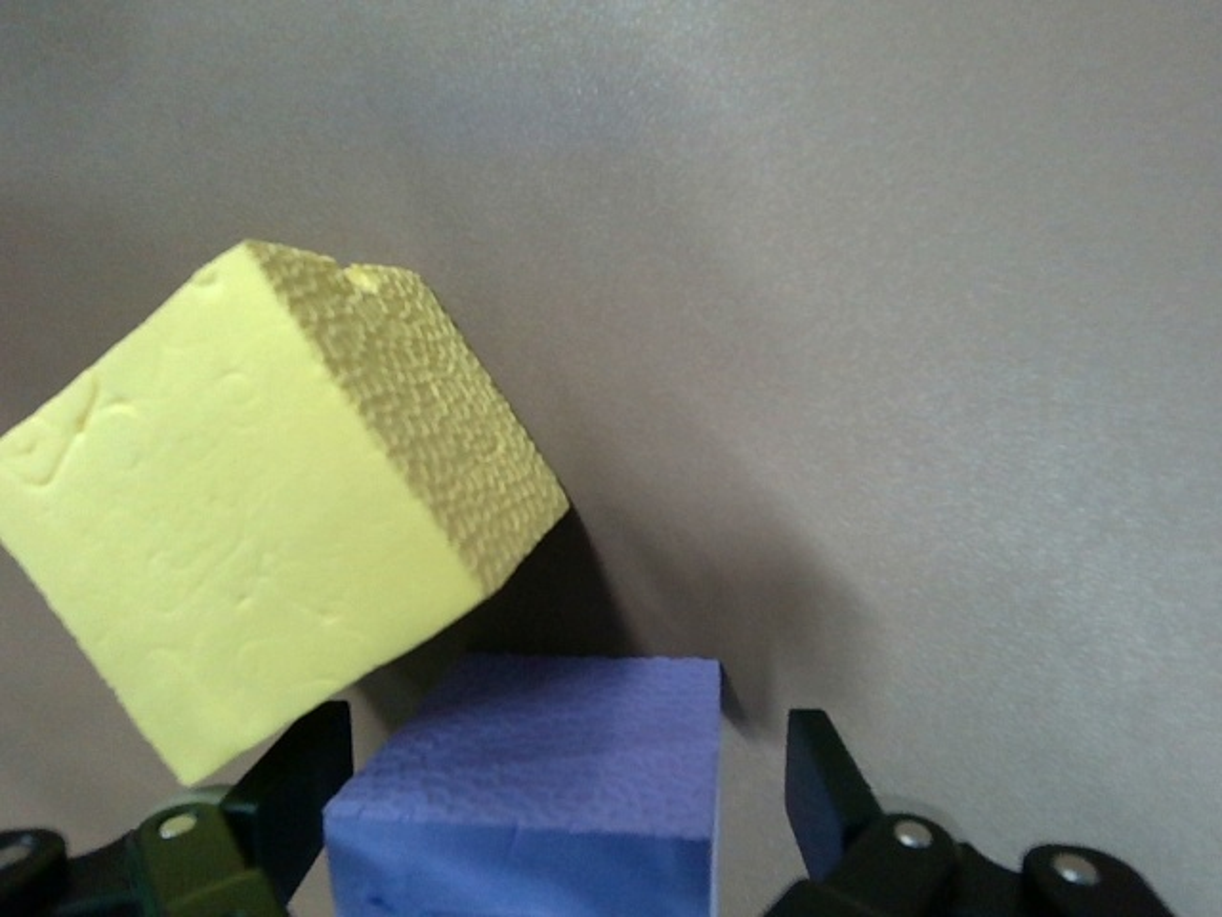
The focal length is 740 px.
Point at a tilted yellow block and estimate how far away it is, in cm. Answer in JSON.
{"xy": [270, 518], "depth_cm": 10.1}
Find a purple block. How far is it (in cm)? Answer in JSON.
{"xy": [533, 765], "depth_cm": 12.2}
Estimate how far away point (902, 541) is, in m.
0.148
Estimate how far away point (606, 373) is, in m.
0.152
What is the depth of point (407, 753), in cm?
12.7
